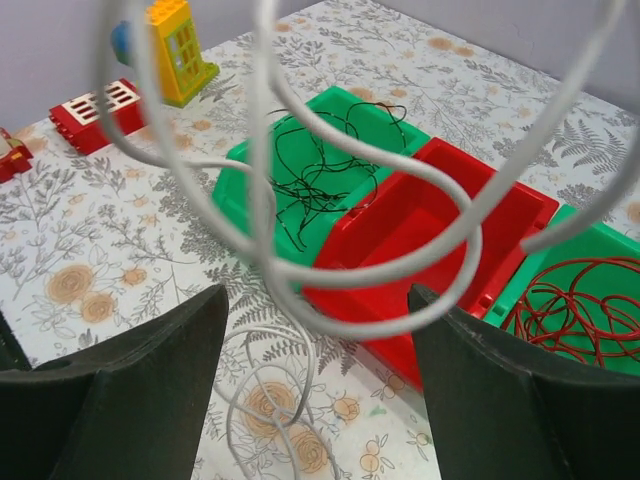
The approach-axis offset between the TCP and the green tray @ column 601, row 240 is 11 cm.
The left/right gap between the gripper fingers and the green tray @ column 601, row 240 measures 21 cm to the right.
